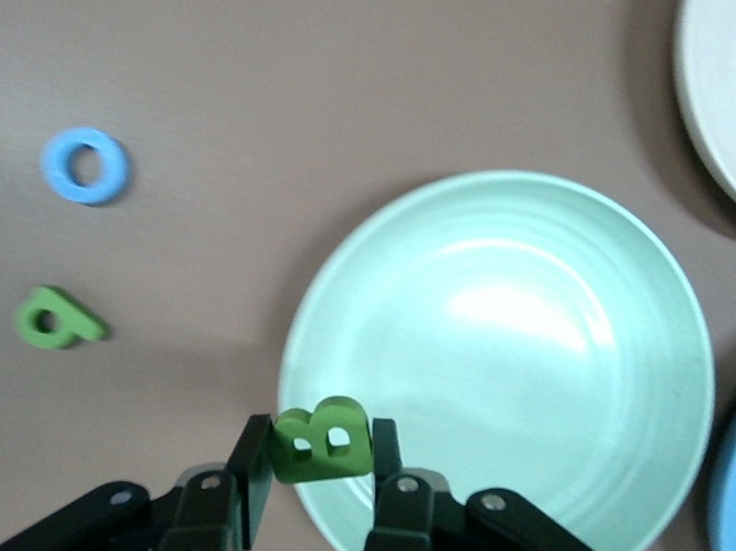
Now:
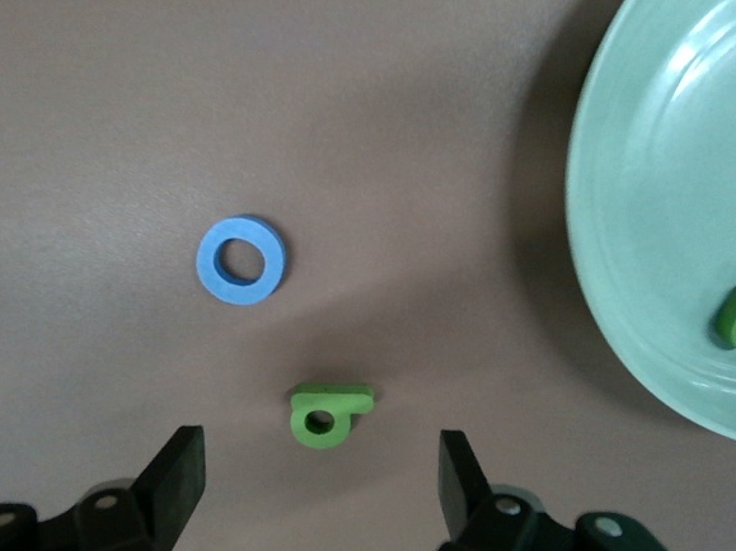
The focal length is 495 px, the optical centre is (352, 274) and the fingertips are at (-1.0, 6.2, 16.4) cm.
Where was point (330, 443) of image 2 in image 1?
[38, 343]
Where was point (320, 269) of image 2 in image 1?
[138, 214]
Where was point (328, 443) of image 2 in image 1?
[36, 342]
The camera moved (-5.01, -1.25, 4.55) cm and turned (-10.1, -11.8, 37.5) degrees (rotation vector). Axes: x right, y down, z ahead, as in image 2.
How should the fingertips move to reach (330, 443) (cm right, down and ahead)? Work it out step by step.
Same point in image 1: (38, 343)
Lens distortion: small
With the camera's turn undone = (38, 343) rotated by (10.1, 11.8, -37.5) degrees = (234, 384)
Shift in x = 234 - 330 = -96 px
Pixels from centre = 234 - 352 = -118 px
Depth = (focal length × move right - pixels from centre × move ahead) / shift = (495 × (-5.01) - (-118) × 4.55) / (-96) = (-2479.95 - (-536.9)) / (-96) = -1943.05 / (-96) = 20.2 cm
Right of the camera = (x - centre x) × depth / focal length = (330 - 352) × 20.2 / 495 = -0.9 cm
Down from the camera = (y - centre y) × depth / focal length = (443 - 274) × 20.2 / 495 = 6.9 cm
From the fingertips = (right, down, depth) - fingertips = (-0.9, 6.9, 20.2) - (-1.0, 6.2, 16.4) = (0.1, 0.7, 3.8) cm
Between the fingers? no
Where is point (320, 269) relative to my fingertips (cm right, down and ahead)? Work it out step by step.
Same point in image 1: (138, 214)
Lens distortion: small
With the camera's turn undone = (138, 214) rotated by (10.1, 11.8, -37.5) degrees = (223, 242)
Shift in x = 223 - 320 = -97 px
Pixels from centre = 223 - 352 = -129 px
Depth = (focal length × move right - pixels from centre × move ahead) / shift = (495 × (-5.01) - (-129) × 4.55) / (-97) = (-2479.95 - (-586.95)) / (-97) = -1893 / (-97) = 19.5 cm
Right of the camera = (x - centre x) × depth / focal length = (320 - 352) × 19.5 / 495 = -1.3 cm
Down from the camera = (y - centre y) × depth / focal length = (269 - 274) × 19.5 / 495 = -0.2 cm
From the fingertips = (right, down, depth) - fingertips = (-1.3, -0.2, 19.5) - (-1.0, 6.2, 16.4) = (-0.3, -6.4, 3.1) cm
Between the fingers? no
